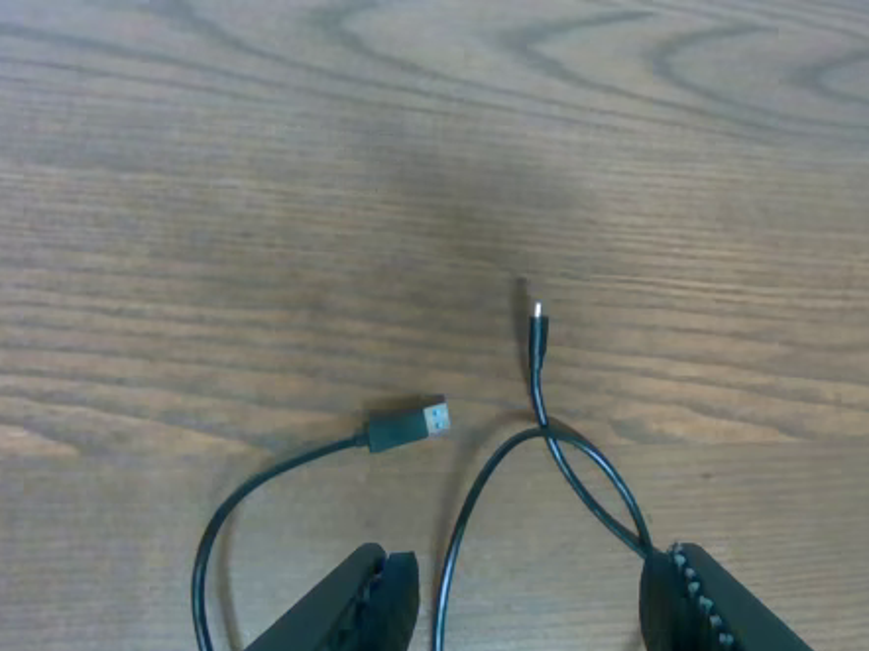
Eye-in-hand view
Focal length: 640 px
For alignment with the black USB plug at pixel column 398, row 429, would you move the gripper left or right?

Left.

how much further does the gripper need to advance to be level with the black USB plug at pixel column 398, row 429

0.180 m.

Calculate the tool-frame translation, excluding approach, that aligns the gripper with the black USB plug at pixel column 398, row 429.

Left by 0.062 m / down by 0.090 m.

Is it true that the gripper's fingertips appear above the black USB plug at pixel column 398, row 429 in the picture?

No.

